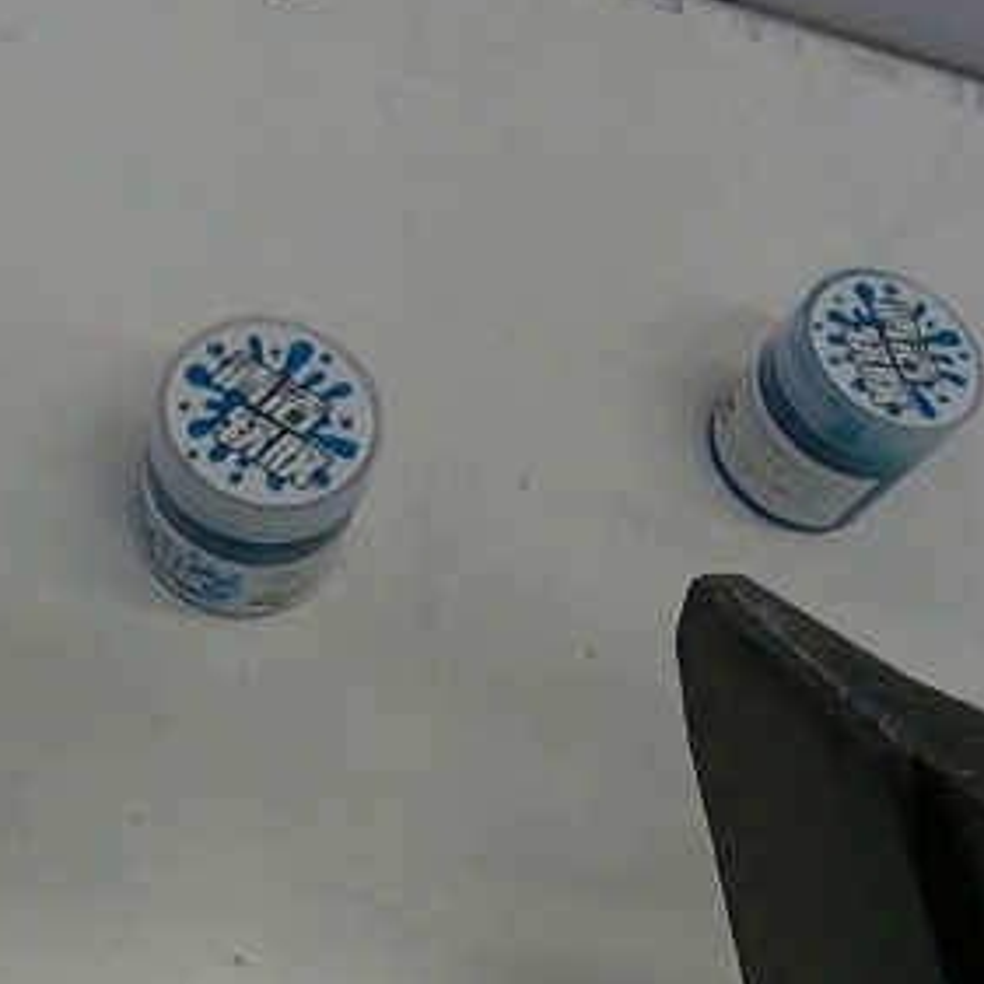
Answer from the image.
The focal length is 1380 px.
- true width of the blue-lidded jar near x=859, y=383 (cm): 5.9
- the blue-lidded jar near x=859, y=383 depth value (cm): 42.7
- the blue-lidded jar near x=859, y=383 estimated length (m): 0.091
